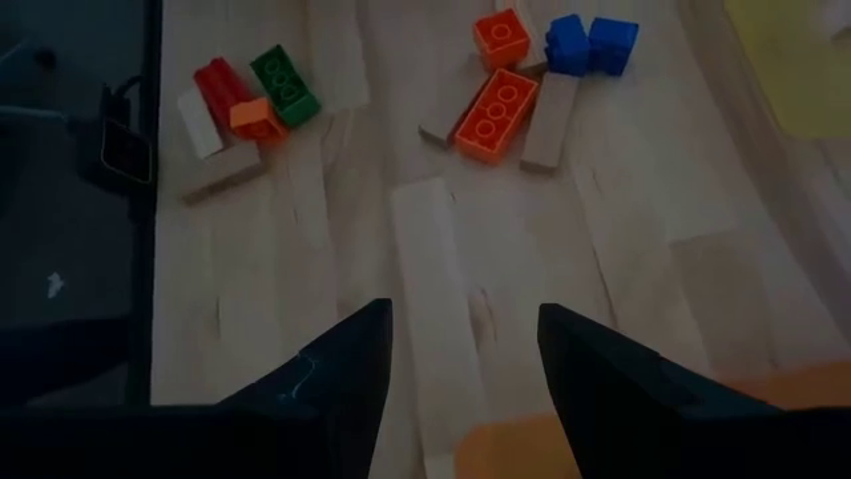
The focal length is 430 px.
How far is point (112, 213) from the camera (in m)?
0.363
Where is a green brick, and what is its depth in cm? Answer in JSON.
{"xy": [283, 81], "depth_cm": 35.3}
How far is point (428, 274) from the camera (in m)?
0.304
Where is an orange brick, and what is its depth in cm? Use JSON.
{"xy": [496, 113], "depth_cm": 31.6}
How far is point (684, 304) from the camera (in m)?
0.272
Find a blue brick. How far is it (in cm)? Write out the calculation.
Pixel: (584, 43)
Edge pixels: (547, 45), (589, 45)
Size in the image = 589 - 547 = 42 px
True size ~ 3.0 cm
Depth = focal length * true size / size in the image = 430 * 3.0 / 42 = 30.7 cm
